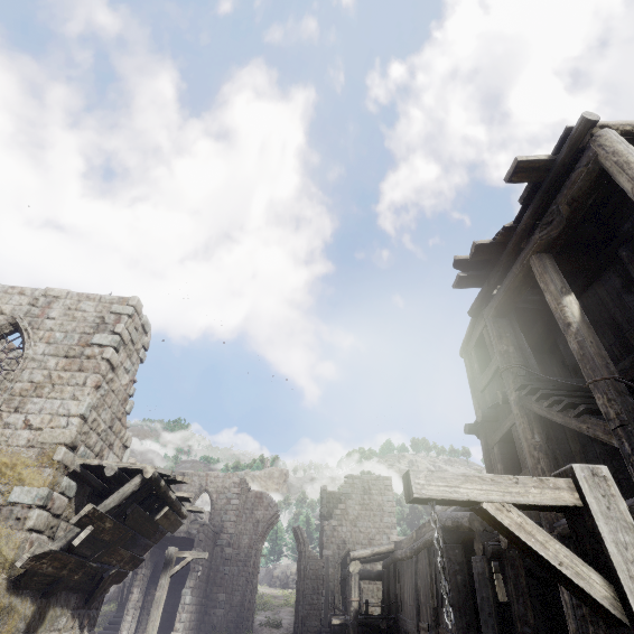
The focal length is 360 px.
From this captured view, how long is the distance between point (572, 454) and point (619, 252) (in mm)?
4489

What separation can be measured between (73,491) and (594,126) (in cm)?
1341

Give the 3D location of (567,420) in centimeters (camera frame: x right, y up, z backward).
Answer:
(438, -182, -626)

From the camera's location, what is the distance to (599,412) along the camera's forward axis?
5803 mm

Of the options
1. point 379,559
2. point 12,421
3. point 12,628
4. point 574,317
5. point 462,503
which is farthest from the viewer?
point 379,559

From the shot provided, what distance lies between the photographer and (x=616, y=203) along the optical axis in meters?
7.59

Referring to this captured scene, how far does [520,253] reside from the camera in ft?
28.5

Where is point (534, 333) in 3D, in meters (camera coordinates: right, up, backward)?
(6.55, -0.51, -10.80)

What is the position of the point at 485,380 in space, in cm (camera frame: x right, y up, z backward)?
(456, -173, -969)

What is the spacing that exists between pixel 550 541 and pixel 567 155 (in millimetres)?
6706

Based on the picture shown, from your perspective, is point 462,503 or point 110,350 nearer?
point 462,503

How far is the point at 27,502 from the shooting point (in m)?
7.63

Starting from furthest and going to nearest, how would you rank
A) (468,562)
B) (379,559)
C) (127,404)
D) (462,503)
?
(379,559), (127,404), (468,562), (462,503)

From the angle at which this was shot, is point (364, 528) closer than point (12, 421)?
No

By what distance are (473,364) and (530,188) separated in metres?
5.39

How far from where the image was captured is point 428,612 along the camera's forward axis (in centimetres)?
1207

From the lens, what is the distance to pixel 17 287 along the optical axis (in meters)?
11.3

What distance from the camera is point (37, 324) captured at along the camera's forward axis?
10516 mm

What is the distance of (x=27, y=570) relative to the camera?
716cm

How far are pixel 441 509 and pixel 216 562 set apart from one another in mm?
17220

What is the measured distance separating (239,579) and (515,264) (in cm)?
2970

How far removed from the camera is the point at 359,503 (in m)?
30.3

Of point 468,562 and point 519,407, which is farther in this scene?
point 468,562
